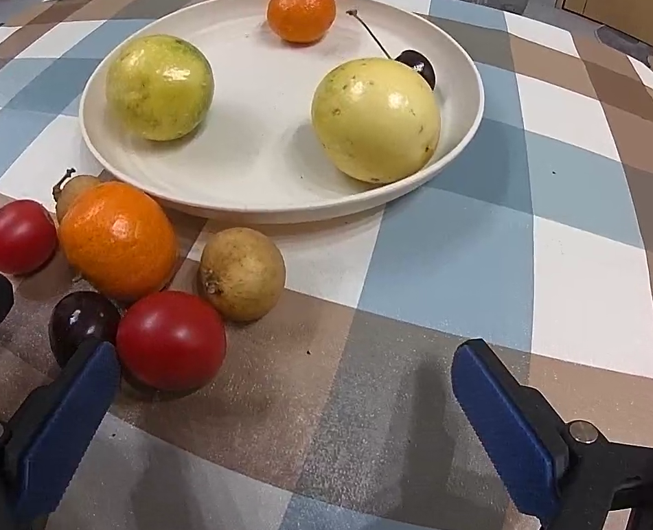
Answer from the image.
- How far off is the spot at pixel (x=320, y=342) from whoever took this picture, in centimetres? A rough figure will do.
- Around 14 cm
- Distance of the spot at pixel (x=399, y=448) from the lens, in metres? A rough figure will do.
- Around 0.12 m
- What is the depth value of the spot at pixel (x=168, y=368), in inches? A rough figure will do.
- Around 4 in
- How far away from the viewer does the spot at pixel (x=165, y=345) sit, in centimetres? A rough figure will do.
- Around 10 cm
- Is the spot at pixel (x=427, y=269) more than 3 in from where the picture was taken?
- Yes
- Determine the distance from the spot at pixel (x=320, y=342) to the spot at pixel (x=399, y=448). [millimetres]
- Around 43 mm
